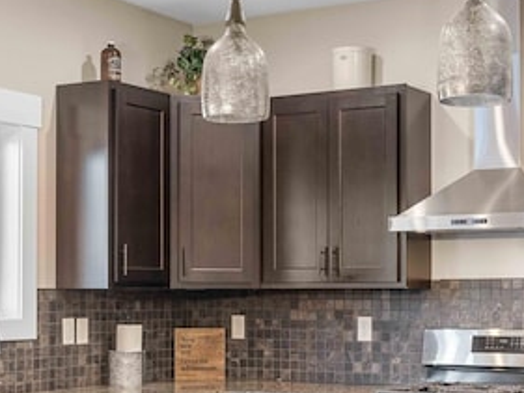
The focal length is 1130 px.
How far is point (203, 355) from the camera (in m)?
5.836
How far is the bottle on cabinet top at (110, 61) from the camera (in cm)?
523.8
